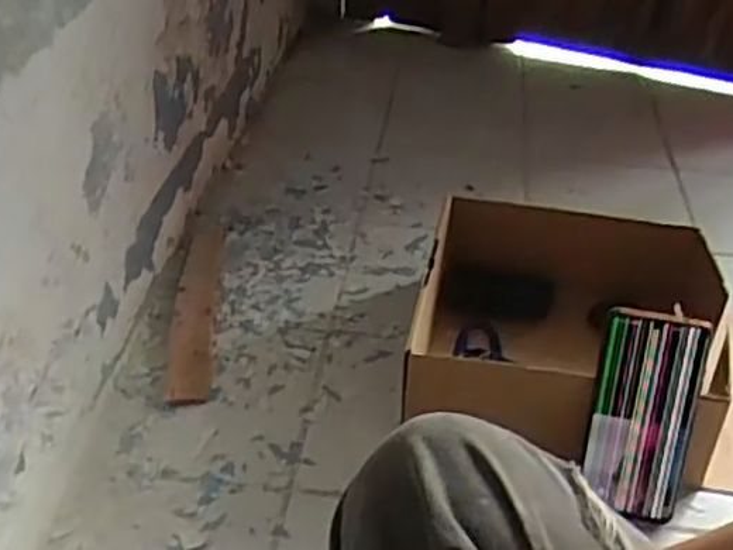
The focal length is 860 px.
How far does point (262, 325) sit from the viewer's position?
0.88 metres

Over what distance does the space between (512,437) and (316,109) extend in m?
0.91

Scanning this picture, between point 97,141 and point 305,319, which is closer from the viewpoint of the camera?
point 97,141

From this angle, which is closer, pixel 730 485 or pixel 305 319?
pixel 730 485

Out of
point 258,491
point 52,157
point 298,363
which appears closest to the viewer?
point 52,157

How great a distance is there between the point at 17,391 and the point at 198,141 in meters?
0.46

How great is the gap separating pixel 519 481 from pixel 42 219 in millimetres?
399

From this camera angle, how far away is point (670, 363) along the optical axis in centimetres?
65.2

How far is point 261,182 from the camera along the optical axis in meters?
1.11

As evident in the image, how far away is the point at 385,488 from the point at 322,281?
496mm

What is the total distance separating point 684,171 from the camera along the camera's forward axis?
116.4cm

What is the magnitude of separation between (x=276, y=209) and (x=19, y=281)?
0.47m

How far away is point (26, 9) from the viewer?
576 millimetres

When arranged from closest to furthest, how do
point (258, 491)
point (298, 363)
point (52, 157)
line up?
point (52, 157) < point (258, 491) < point (298, 363)

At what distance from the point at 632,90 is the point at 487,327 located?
743mm

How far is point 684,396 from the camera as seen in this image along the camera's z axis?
0.66 meters

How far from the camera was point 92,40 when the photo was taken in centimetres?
69.8

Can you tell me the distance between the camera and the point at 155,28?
2.740 ft

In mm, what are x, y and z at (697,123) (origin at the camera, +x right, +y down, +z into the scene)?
(565, -259, 1458)

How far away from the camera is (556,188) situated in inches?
45.37

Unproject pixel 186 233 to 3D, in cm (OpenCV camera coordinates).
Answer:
(-20.4, -4.7, 97.6)

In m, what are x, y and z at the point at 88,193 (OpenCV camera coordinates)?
(-0.232, -0.068, 0.720)

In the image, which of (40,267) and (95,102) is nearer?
(40,267)
